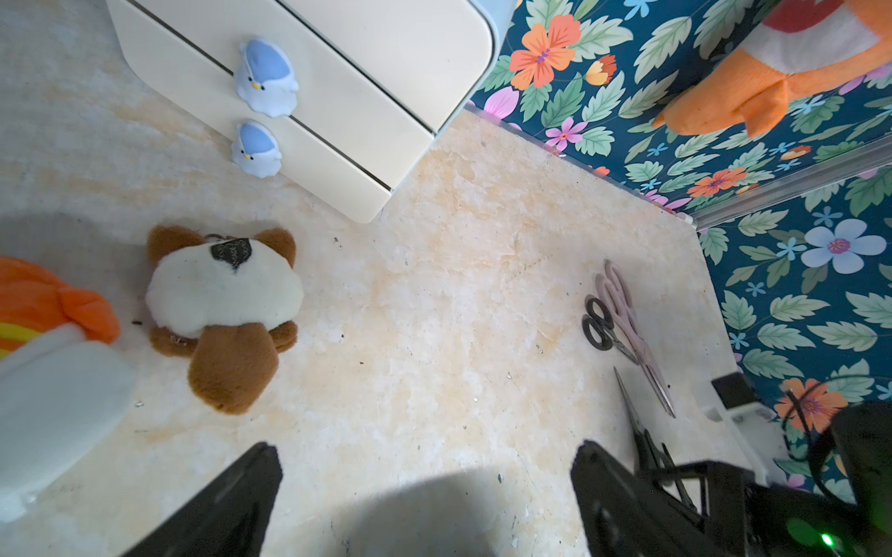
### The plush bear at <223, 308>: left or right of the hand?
left

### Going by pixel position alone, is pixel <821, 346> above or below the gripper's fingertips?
above

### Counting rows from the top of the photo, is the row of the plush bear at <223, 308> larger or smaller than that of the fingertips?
smaller

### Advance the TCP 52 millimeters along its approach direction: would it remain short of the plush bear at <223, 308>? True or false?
true

